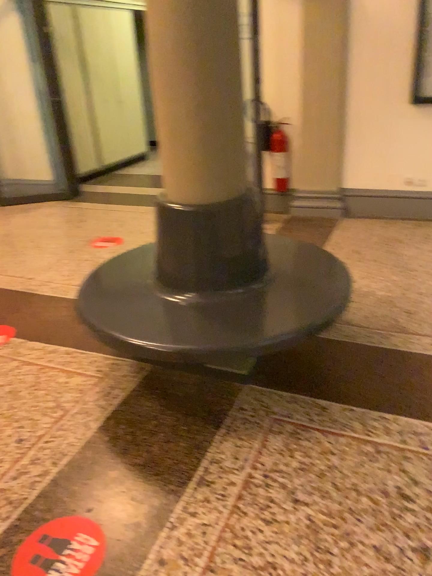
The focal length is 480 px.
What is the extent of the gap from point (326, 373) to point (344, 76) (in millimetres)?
2925

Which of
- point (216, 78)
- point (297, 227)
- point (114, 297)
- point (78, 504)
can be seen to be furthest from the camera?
point (297, 227)

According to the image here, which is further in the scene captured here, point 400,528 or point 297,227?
point 297,227

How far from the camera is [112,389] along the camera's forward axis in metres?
2.36

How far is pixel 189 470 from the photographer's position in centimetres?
185

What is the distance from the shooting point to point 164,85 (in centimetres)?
201

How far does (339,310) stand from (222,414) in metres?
0.69

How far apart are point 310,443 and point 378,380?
55 cm

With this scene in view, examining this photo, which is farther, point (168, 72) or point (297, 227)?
point (297, 227)

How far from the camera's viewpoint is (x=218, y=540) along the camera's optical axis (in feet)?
5.15

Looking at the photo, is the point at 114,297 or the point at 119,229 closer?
the point at 114,297

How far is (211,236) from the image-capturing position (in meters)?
2.08

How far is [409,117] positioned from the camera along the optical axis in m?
4.12

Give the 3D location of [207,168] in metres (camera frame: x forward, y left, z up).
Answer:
(2.03, 0.03, 0.48)

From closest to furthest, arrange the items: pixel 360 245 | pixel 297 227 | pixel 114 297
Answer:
pixel 114 297, pixel 360 245, pixel 297 227

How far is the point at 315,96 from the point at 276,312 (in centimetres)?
300

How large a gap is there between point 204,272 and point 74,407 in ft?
2.91

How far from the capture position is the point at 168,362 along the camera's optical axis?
189 centimetres

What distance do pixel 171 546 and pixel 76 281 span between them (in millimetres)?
2414

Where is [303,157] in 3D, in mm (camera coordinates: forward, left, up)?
(4594, -852, 1193)

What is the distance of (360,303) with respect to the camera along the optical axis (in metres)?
2.96

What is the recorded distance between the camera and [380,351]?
249 cm

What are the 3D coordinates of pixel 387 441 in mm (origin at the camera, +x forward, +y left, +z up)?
(1926, -692, -641)
